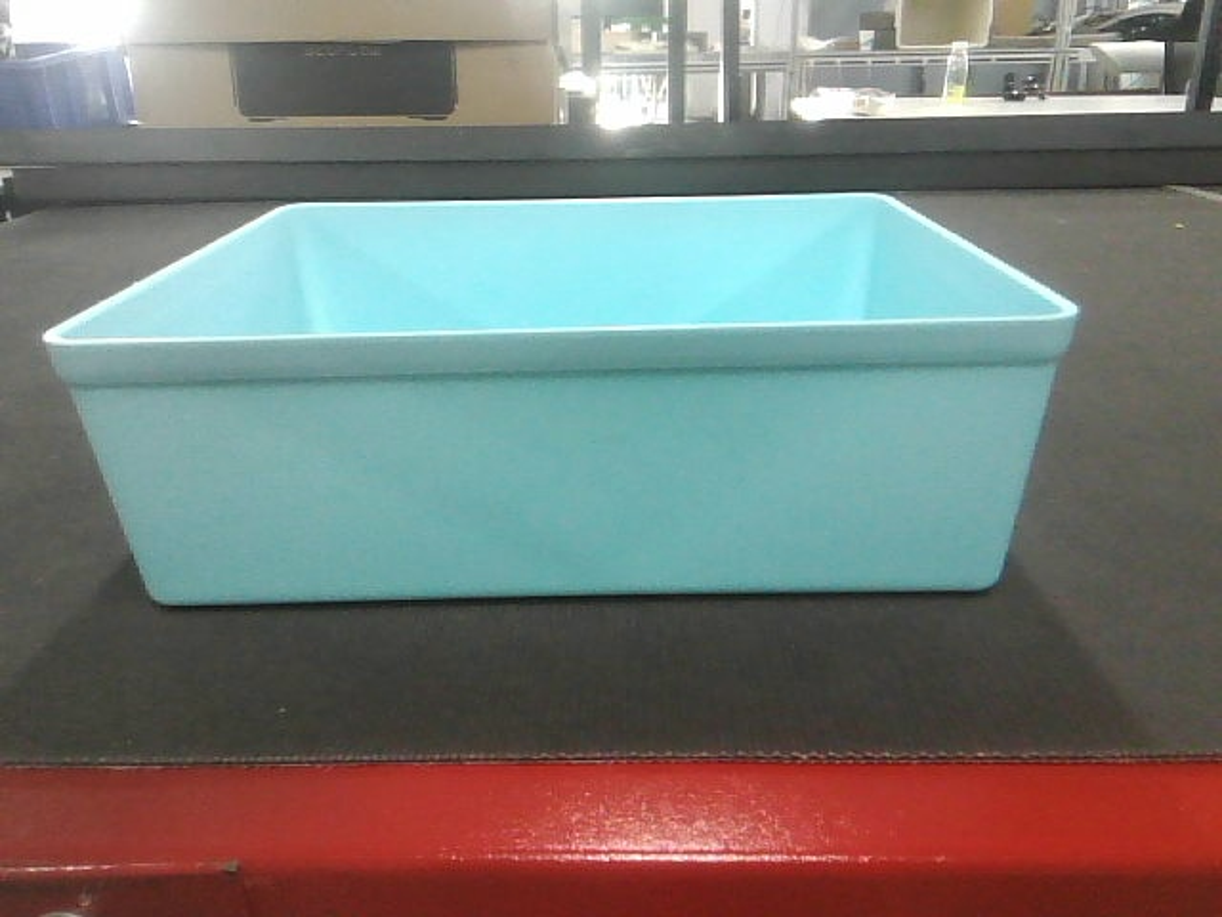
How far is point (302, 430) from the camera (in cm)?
30.0
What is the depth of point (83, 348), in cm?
28.5
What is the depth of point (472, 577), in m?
0.32
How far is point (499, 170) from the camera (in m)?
1.08
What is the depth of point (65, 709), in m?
0.28
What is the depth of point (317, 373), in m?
0.29
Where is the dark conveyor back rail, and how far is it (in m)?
(1028, 153), 1.041 m
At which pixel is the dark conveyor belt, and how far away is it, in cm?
(1098, 639), 30.2 cm
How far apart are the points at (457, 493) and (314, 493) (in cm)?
4.7
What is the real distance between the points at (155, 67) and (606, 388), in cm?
102.8
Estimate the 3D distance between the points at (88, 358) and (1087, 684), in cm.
31.7
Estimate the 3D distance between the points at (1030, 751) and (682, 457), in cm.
13.1
